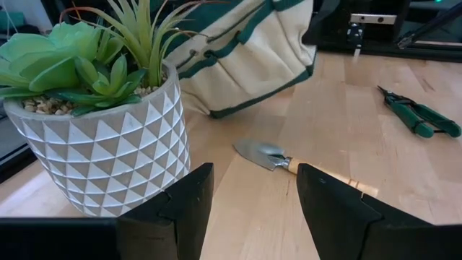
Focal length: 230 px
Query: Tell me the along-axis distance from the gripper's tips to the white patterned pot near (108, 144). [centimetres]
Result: ~5.7 cm
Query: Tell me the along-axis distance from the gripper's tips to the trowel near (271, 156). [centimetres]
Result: ~17.1 cm
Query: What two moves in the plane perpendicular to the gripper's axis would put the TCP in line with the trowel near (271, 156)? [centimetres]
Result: right: 3.7 cm, down: 7.4 cm
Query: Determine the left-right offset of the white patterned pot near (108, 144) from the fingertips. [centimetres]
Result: left: 10.0 cm
